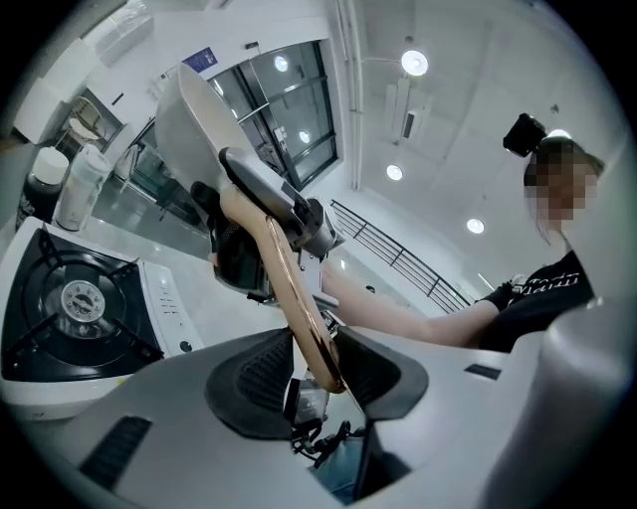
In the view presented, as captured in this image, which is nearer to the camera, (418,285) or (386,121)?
(386,121)

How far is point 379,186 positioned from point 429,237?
8.183 feet

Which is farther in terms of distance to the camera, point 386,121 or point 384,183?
point 384,183

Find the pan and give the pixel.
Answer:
[194,119]

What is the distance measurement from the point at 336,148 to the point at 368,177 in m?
1.68

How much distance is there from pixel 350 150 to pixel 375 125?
1035mm

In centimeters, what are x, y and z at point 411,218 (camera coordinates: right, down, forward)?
(331.3, -126.6, 454.6)

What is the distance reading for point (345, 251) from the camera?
4621 mm

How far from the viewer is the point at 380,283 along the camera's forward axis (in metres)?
4.22

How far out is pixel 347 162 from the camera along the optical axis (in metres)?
4.39

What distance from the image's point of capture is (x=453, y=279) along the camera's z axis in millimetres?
3663

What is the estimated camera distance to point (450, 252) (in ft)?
12.98

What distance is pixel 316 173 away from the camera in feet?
13.72

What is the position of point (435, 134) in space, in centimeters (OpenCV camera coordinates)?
(299.1, -299.0, 251.1)

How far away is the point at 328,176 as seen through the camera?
13.776ft

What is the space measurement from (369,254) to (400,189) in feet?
8.45

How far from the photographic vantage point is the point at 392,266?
13.611 feet

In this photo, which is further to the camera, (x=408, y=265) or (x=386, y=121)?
(x=408, y=265)
